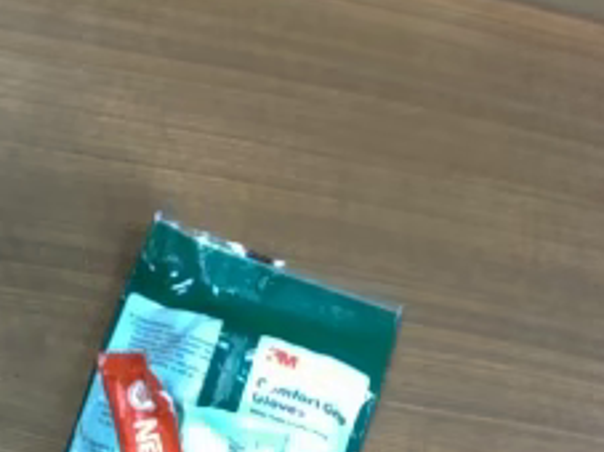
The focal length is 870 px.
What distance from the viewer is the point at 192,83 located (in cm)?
50.1

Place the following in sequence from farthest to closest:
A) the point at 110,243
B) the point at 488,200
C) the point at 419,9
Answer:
the point at 419,9, the point at 488,200, the point at 110,243

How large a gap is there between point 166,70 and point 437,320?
20.8cm

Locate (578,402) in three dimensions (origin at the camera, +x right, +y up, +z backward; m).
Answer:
(0.143, -0.094, -0.481)

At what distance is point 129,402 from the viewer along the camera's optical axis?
0.369 meters

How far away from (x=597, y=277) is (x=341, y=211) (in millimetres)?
149

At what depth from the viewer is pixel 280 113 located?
1.662 feet

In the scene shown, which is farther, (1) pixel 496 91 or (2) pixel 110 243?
(1) pixel 496 91

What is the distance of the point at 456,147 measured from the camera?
1.726ft

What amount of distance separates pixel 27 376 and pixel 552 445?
10.66 inches

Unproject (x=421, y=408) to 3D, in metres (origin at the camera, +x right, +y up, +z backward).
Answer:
(0.060, -0.094, -0.458)

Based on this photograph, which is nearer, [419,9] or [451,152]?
[451,152]

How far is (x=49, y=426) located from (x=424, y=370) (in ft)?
0.642

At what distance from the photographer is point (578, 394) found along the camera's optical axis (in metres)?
0.483

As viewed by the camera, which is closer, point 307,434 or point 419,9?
point 307,434

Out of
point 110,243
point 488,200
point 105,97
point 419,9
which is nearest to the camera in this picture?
point 110,243

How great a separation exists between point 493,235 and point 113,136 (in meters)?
0.221

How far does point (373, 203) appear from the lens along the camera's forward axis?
1.634ft

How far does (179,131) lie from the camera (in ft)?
1.595

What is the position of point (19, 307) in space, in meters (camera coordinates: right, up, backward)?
(-0.144, -0.042, -0.425)

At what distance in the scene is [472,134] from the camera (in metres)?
0.533

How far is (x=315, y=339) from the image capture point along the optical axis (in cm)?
44.3

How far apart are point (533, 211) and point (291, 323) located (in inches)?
6.61
